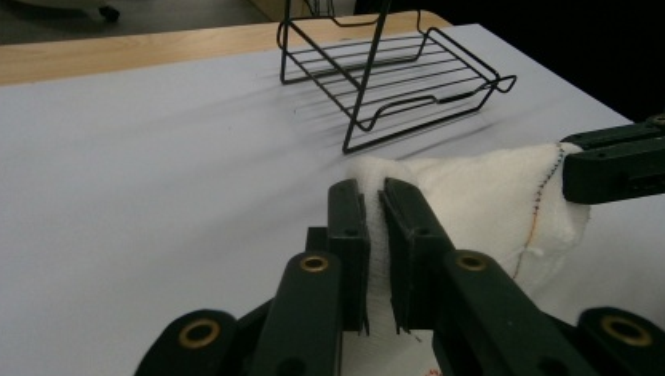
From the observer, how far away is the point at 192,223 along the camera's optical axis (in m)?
0.219

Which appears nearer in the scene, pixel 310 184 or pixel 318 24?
pixel 310 184

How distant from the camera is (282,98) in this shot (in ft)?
1.066

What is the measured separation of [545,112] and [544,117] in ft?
0.046

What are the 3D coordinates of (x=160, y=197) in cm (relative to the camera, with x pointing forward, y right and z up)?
(22.7, -11.3, -0.6)

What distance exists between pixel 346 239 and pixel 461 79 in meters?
0.414

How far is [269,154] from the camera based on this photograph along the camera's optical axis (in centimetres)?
27.4

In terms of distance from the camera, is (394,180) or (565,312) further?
(565,312)

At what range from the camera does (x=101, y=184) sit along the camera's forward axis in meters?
0.224

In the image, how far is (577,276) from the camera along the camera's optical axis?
25.8 centimetres

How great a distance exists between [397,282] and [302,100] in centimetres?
27.1

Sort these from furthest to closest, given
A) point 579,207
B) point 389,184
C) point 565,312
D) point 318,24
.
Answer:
point 318,24 > point 565,312 > point 579,207 > point 389,184

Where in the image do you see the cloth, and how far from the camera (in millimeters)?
(475, 196), 131 millimeters

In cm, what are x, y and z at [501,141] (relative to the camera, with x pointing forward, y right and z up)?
(35.8, 17.5, 4.8)

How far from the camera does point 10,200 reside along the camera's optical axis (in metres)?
0.204

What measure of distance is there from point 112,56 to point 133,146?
0.514 ft

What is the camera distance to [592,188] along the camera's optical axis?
144 millimetres

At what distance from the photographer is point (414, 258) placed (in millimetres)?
77
